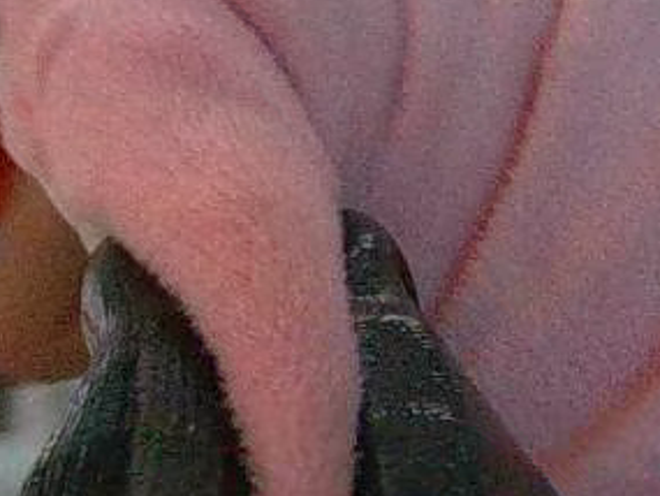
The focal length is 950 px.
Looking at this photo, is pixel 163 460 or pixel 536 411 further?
pixel 536 411

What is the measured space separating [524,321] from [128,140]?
5.0 centimetres

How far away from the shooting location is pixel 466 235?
4.23 inches

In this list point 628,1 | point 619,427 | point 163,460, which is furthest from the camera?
point 628,1

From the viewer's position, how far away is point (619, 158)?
0.11 m

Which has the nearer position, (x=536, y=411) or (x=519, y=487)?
(x=519, y=487)

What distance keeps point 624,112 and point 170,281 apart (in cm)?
7.0

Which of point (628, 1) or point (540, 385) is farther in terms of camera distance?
point (628, 1)

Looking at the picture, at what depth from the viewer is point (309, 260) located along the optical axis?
0.07 metres

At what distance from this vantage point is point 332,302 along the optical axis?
0.215ft

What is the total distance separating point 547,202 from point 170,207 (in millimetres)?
55

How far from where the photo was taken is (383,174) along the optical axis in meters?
0.10

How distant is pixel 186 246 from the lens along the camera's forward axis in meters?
0.07

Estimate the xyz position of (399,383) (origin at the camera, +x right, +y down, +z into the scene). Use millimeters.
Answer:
(4, 9, 64)

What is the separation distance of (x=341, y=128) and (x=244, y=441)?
47 millimetres

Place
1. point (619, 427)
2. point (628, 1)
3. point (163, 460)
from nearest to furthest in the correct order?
point (163, 460) → point (619, 427) → point (628, 1)

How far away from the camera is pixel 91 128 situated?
0.07 metres

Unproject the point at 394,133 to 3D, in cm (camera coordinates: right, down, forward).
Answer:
(0.7, -1.3, 10.7)

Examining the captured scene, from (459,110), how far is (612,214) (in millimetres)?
20

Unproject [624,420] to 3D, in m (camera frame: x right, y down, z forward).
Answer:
(0.028, 0.017, 0.097)

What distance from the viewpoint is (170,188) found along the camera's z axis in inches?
2.68

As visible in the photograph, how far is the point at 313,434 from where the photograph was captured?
0.201 feet
